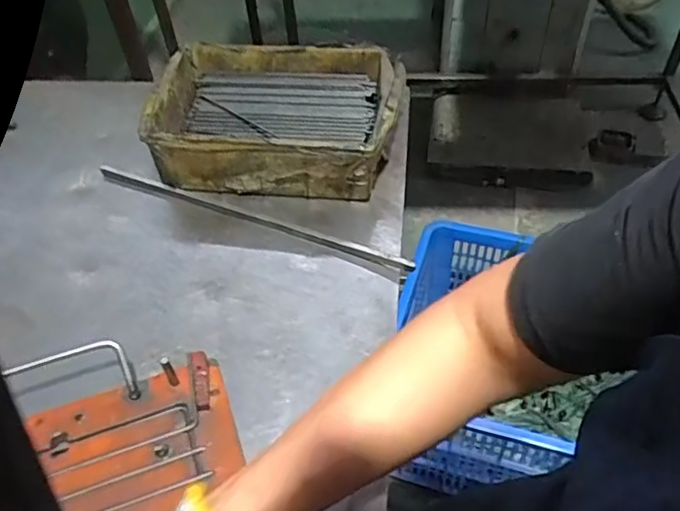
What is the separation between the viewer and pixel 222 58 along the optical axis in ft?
2.32

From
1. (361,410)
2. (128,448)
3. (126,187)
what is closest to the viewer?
(361,410)

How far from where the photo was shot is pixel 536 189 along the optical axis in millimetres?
1575

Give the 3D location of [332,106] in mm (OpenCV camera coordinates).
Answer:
(-8, -169, 677)

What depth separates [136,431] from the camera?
451mm

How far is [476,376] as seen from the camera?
0.35 meters

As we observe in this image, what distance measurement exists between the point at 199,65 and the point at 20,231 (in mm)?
279

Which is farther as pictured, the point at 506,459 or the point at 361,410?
the point at 506,459

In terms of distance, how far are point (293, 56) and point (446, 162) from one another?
39.90 inches

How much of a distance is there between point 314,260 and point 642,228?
350 millimetres

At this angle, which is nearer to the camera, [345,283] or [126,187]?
[345,283]

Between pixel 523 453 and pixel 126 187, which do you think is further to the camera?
pixel 523 453

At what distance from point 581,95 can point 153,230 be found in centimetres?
152.7

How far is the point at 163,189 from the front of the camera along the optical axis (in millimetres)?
632

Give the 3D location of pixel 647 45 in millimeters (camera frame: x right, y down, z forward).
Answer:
(949, -649, 1848)

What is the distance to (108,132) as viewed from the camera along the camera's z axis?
71.3 cm

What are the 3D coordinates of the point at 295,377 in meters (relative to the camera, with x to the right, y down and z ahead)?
(-0.037, 0.100, 0.494)

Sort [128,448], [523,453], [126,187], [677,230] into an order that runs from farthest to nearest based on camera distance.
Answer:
[523,453] → [126,187] → [128,448] → [677,230]

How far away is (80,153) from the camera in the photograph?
0.69 meters

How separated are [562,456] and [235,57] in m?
0.70

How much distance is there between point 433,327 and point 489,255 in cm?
84.7

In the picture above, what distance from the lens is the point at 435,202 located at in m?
1.58

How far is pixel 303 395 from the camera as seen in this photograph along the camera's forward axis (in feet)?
1.59
